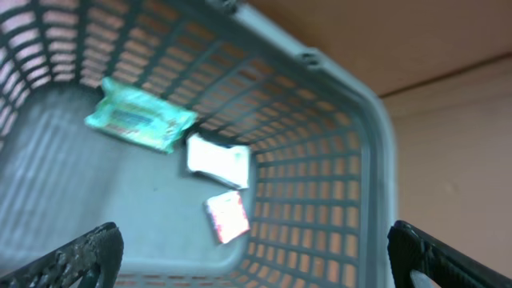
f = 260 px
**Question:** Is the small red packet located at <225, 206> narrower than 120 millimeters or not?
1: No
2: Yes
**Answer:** 2

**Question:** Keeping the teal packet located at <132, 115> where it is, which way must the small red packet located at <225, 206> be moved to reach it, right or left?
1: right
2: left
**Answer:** 2

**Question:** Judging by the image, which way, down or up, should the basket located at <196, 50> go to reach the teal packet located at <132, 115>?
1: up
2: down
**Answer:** 2

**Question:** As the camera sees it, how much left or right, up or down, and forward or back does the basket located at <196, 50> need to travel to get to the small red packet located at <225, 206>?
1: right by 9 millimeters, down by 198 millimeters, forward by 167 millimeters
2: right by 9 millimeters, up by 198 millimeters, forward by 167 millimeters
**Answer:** 1

